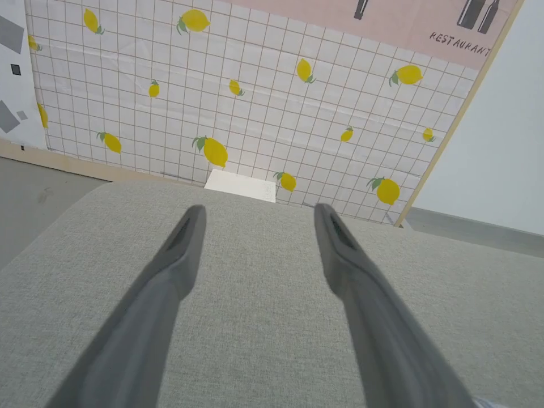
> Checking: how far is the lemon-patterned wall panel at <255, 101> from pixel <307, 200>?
346mm
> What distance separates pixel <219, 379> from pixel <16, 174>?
998mm
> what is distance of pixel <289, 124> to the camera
775mm
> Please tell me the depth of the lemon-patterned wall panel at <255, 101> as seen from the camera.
741mm
